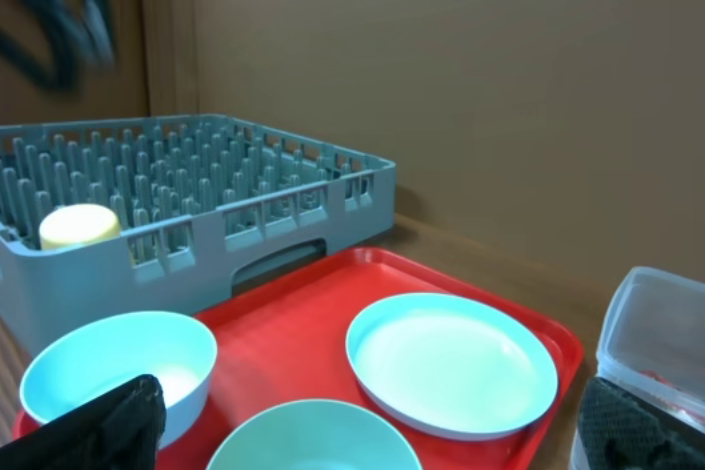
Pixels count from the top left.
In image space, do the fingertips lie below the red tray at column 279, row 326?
yes

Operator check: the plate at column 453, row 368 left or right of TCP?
right

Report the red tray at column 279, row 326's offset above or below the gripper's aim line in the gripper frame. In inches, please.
7.2 down

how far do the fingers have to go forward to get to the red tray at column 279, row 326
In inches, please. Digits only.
10.8

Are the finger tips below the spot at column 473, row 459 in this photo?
no

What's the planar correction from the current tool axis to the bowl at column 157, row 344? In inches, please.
6.8 to the left / 5.9 down

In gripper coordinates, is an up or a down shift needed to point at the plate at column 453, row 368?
down

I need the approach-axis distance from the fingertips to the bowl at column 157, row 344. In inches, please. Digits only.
8.1

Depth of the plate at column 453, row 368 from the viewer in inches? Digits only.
15.2

